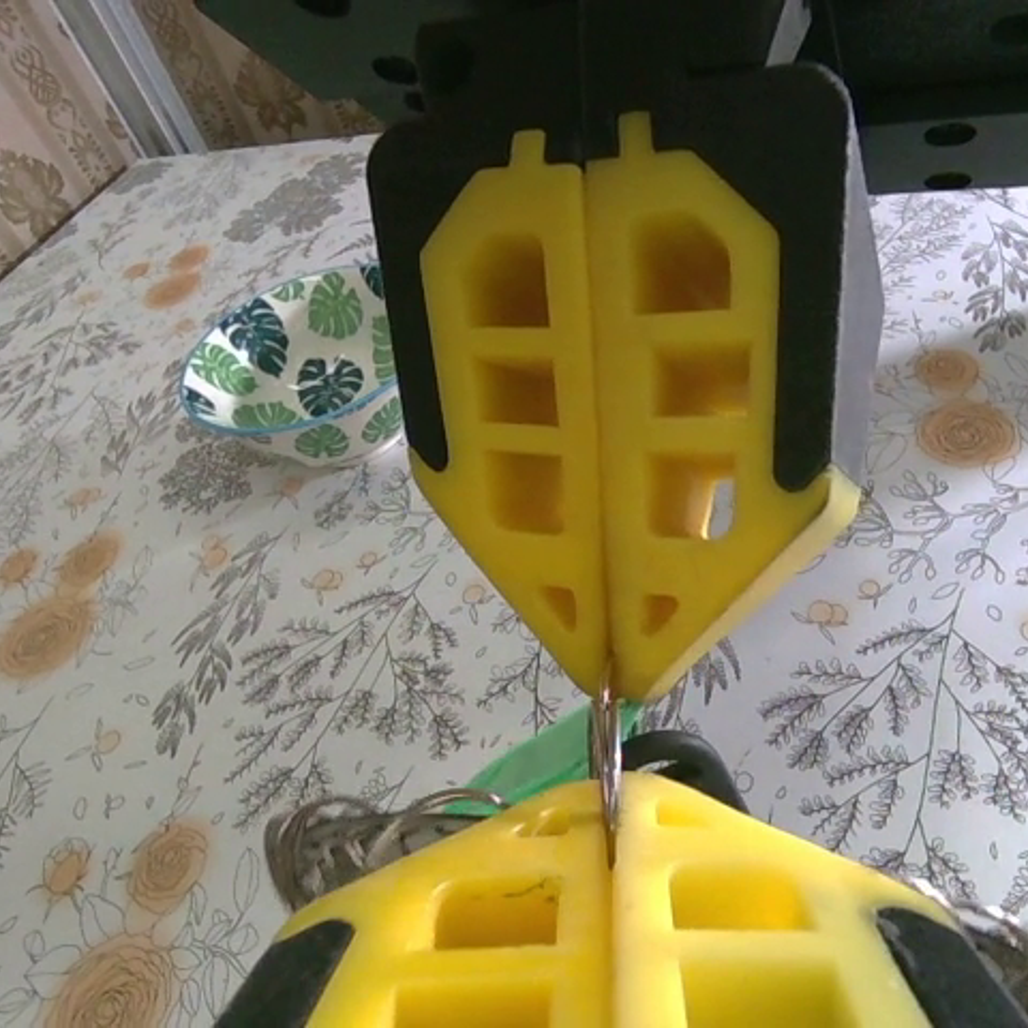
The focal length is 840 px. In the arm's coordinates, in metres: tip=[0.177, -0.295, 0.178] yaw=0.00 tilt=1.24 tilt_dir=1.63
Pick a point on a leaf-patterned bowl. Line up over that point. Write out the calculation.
Leaf-patterned bowl: pixel (294, 373)
Going straight down, the gripper lands: below the image
Offset right in the image ≈ -0.184 m
Offset up in the image ≈ 0.307 m
Image right, in the arm's axes = (cos(yaw), sin(yaw)) = (cos(0.00), sin(0.00)) = (1.000, 0.000)
Image up, in the arm's axes = (-sin(yaw), cos(yaw)) = (0.000, 1.000)
Move = offset right · image right + offset up · image up = -0.184 · (1.000, 0.000) + 0.307 · (0.000, 1.000) = (-0.184, 0.307) m
Goal = tip + move = (0.177, -0.295) + (-0.184, 0.307) = (-0.007, 0.012) m
Length of the move = √((-0.184)² + 0.307²) = 0.358 m
Already lined up (within 0.02 m)? 0.358 ≥ 0.02, so no
